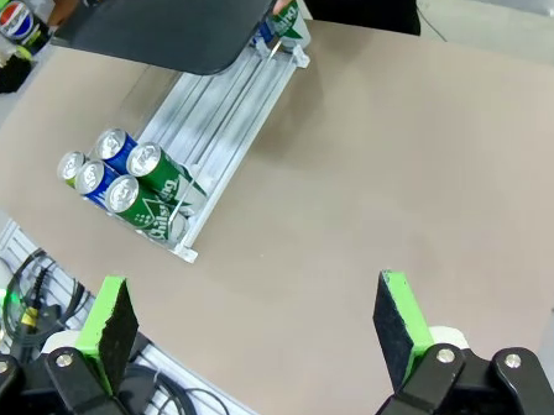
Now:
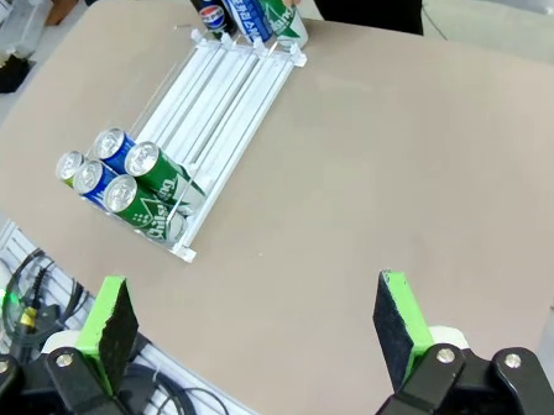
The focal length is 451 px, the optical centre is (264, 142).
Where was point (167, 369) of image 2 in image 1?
[168, 370]
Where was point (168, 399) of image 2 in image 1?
[169, 400]
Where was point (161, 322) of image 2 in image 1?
[163, 323]
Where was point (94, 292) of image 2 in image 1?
[95, 292]
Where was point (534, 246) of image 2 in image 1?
[536, 248]
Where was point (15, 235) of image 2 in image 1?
[16, 235]
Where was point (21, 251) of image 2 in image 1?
[22, 251]
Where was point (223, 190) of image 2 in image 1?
[225, 191]
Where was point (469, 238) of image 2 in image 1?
[471, 240]
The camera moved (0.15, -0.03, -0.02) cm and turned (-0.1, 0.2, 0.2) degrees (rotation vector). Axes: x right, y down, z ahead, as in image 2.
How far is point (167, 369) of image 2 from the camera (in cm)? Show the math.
Match in image 1: (168, 370)
Lens distortion: too large to triangulate
Depth by eye ≈ 69.6 cm
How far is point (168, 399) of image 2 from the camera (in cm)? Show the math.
Match in image 1: (169, 400)
Lens distortion: too large to triangulate
Depth by eye ≈ 66.5 cm
